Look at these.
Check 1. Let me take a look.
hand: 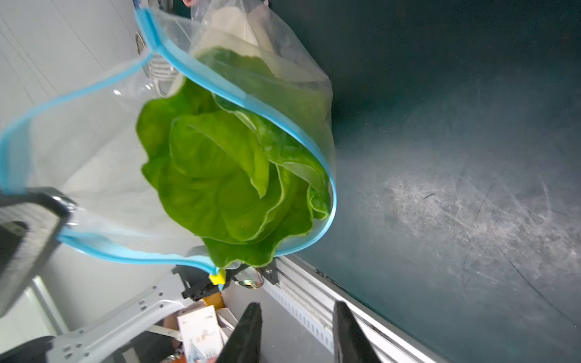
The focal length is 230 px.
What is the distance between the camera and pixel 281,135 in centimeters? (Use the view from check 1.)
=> 12 centimetres
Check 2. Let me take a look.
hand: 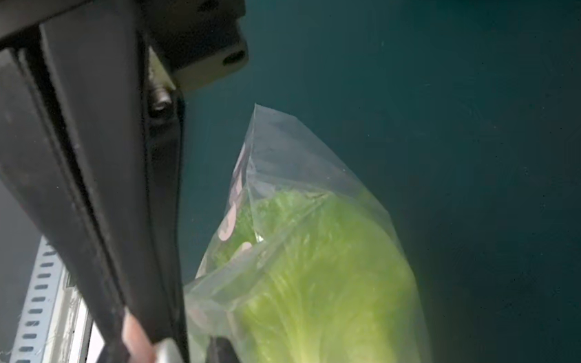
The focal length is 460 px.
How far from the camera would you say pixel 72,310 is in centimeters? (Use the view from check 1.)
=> 60 centimetres
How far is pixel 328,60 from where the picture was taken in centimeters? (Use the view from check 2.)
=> 53 centimetres
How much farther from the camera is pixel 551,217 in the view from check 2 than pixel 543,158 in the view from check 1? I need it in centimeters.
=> 27 centimetres
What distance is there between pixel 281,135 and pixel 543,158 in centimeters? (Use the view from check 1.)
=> 17 centimetres
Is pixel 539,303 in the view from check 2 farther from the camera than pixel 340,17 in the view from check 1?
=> Yes
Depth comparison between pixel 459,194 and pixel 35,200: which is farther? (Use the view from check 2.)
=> Pixel 459,194
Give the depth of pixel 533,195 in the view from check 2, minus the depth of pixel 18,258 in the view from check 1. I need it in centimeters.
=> 30 centimetres
